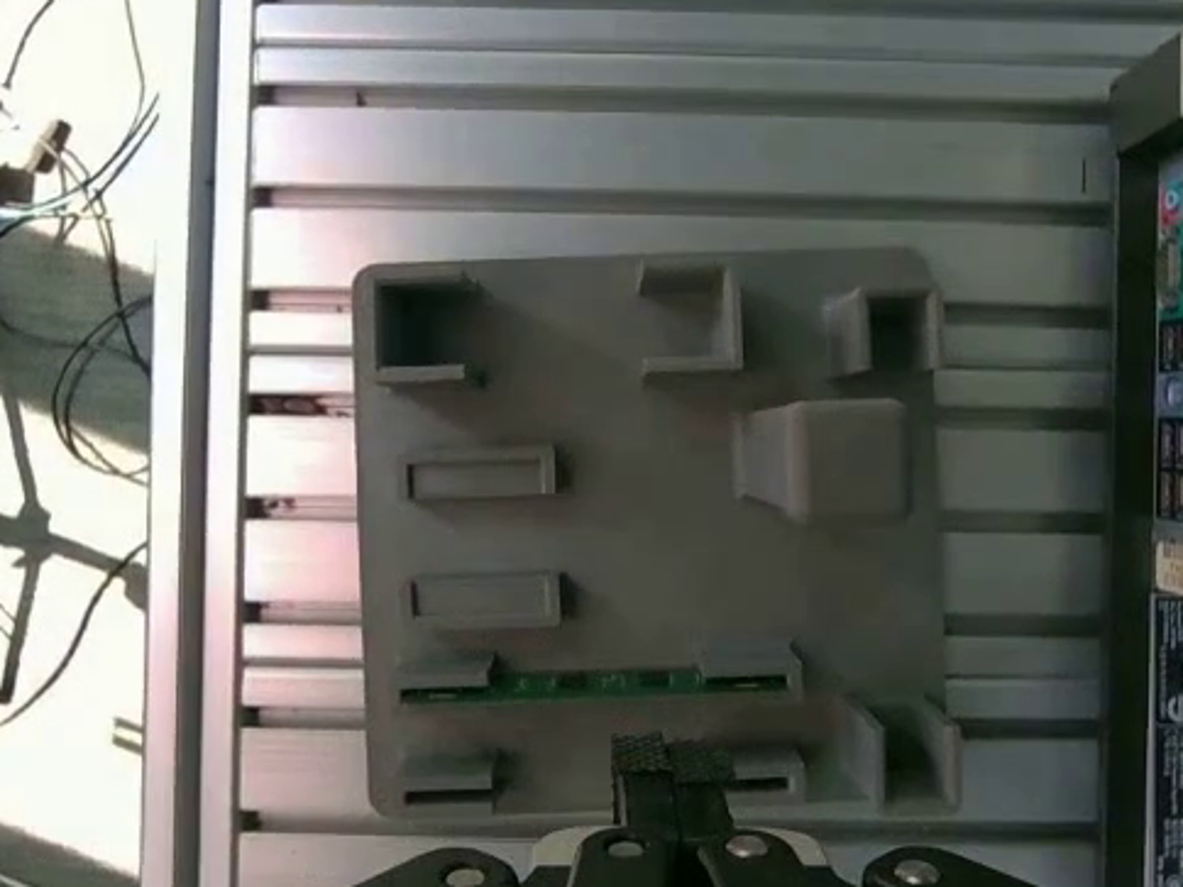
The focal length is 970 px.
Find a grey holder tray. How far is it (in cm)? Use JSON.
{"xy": [646, 487], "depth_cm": 35.9}
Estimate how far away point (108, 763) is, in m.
1.19
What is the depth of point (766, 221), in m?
0.37
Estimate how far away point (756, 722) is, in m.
0.36
